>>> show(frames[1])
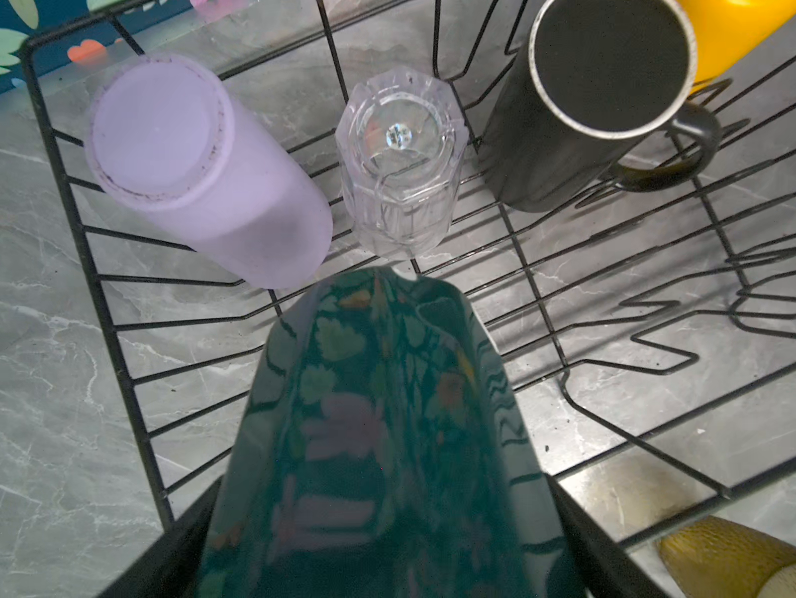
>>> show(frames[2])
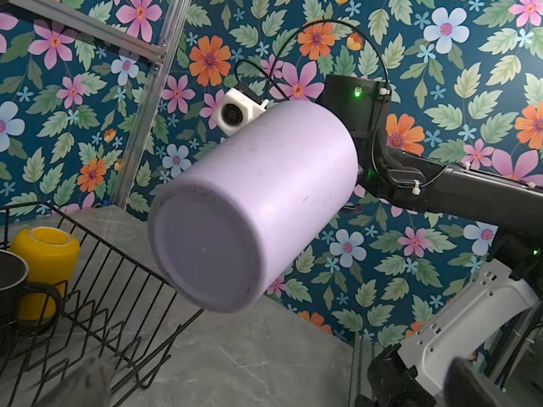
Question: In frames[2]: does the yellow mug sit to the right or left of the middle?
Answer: left

